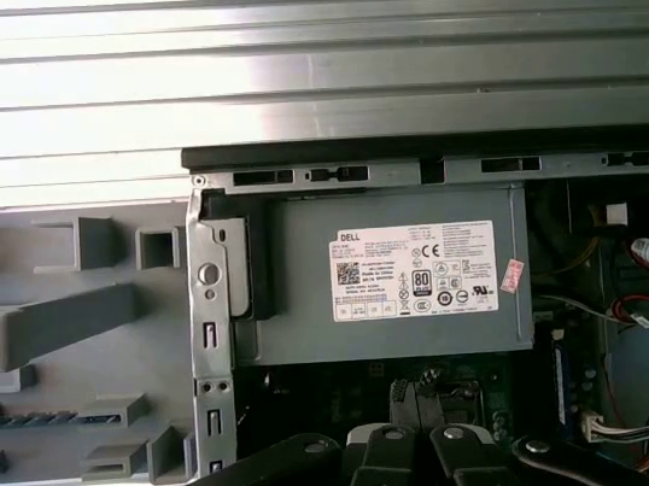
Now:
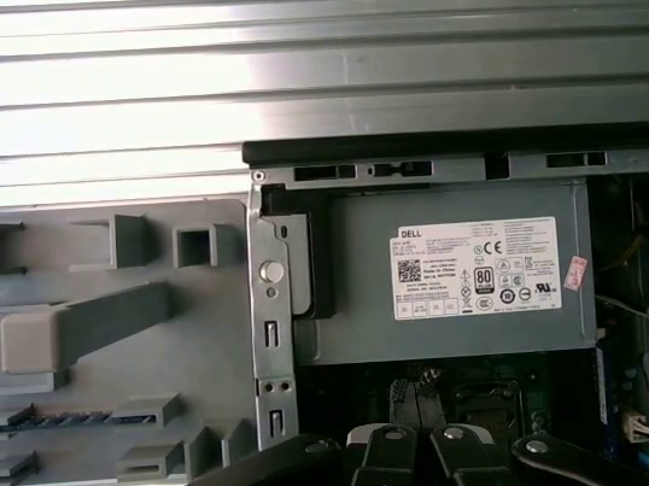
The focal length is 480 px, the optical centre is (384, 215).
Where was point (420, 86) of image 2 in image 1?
[384, 89]
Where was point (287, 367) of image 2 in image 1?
[225, 367]
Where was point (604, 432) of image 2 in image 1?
[563, 431]
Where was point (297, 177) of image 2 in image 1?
[236, 182]
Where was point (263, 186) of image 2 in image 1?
[203, 191]
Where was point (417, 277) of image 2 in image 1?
[356, 280]
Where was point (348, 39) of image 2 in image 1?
[313, 43]
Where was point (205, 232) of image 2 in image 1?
[169, 234]
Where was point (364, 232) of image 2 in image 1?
[304, 235]
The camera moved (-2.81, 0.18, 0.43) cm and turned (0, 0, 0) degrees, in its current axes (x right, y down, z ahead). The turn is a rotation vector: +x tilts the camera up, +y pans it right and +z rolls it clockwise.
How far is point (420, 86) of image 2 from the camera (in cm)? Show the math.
Same point in image 1: (384, 89)
Lens distortion: small
Corrected for the turn = (384, 89) rotated by (0, 0, 0) degrees = (384, 89)
Parallax in x = 384 - 420 = -36 px
Pixels from centre = 384 - 384 = 0 px
Depth = (focal length * move right - pixels from centre * move ahead) / parallax = (480 * (-2.81) - 0 * 0.43) / (-36) = (-1348.8 - 0) / (-36) = -1348.8 / (-36) = 37.5 cm
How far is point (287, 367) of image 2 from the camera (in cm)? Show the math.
Same point in image 1: (225, 367)
Lens distortion: small
Corrected for the turn = (225, 367) rotated by (0, 0, 0) degrees = (225, 367)
Parallax in x = 225 - 287 = -62 px
Pixels from centre = 225 - 384 = -159 px
Depth = (focal length * move right - pixels from centre * move ahead) / parallax = (480 * (-2.81) - (-159) * 0.43) / (-62) = (-1348.8 - (-68.37)) / (-62) = -1280.43 / (-62) = 20.7 cm
